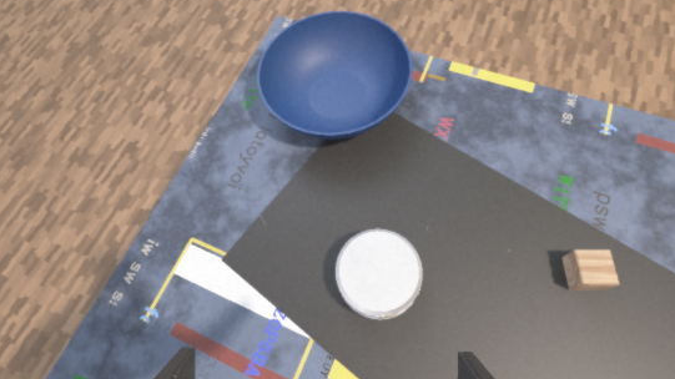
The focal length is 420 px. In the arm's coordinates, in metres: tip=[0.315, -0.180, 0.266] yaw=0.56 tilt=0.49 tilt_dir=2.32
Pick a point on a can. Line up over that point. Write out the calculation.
Can: pixel (378, 273)
Where the gripper would land: (355, 372)
Gap right in the picture ≈ 0.025 m
Gap up in the picture ≈ 0.086 m
Picture right, in the arm's axes = (cos(yaw), sin(yaw)) = (cos(0.56), sin(0.56)) = (0.847, 0.531)
Picture up, in the arm's axes = (-sin(yaw), cos(yaw)) = (-0.531, 0.847)
Move = gap right · picture right + gap up · picture up = 0.025 · (0.847, 0.531) + 0.086 · (-0.531, 0.847) = (-0.024, 0.086) m
Goal = tip + move = (0.315, -0.180) + (-0.024, 0.086) = (0.291, -0.094) m
Length of the move = √((-0.024)² + 0.086²) = 0.089 m
Lined up to begin with (within 0.02 m)? 0.089 ≥ 0.02, so no
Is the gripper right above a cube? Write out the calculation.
Cube: pixel (590, 271)
Where the gripper would land: (355, 372)
Gap right in the picture ≈ 0.222 m
Gap up in the picture ≈ 0.089 m
Picture right, in the arm's axes = (cos(yaw), sin(yaw)) = (cos(0.56), sin(0.56)) = (0.847, 0.531)
Picture up, in the arm's axes = (-sin(yaw), cos(yaw)) = (-0.531, 0.847)
Move = gap right · picture right + gap up · picture up = 0.222 · (0.847, 0.531) + 0.089 · (-0.531, 0.847) = (0.141, 0.193) m
Goal = tip + move = (0.315, -0.180) + (0.141, 0.193) = (0.456, 0.013) m
Length of the move = √(0.141² + 0.193²) = 0.239 m
Lined up (within 0.02 m)? 0.239 ≥ 0.02, so no
